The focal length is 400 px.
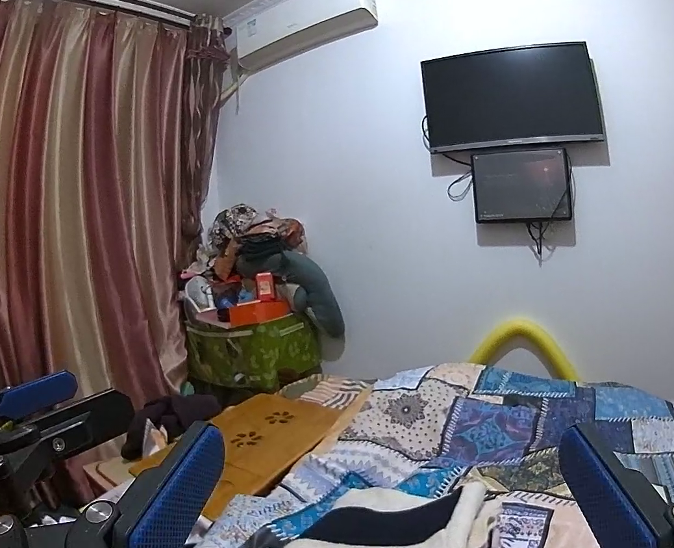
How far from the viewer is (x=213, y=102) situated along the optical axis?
223.6 centimetres

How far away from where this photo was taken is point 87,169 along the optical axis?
5.191 ft

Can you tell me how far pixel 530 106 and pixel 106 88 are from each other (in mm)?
1975

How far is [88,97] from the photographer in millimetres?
1548

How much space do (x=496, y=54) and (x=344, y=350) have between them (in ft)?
5.22

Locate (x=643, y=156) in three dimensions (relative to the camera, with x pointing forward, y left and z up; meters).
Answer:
(1.215, -1.195, 0.517)

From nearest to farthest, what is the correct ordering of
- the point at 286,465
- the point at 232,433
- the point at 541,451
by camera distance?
the point at 541,451, the point at 286,465, the point at 232,433

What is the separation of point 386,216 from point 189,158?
119.0 centimetres

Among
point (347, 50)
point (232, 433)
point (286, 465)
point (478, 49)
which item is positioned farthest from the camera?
point (347, 50)

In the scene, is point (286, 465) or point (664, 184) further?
point (664, 184)

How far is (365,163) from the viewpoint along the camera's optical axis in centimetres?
187.7

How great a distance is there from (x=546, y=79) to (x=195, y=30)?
2029mm

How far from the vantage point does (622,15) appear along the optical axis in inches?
45.02

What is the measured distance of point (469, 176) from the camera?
1625 millimetres

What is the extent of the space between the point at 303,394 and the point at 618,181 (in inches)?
57.08

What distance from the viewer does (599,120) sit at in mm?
1243

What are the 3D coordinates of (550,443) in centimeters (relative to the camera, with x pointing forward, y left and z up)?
(61.0, -38.6, -30.6)

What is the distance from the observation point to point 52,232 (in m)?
1.41

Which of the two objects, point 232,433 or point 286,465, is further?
point 232,433

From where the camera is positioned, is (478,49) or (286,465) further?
(478,49)

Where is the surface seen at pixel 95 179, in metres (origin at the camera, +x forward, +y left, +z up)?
(1.619, 1.148, 0.467)

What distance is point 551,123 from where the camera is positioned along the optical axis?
1.35m

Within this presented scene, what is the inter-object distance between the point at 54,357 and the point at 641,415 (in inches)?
78.08
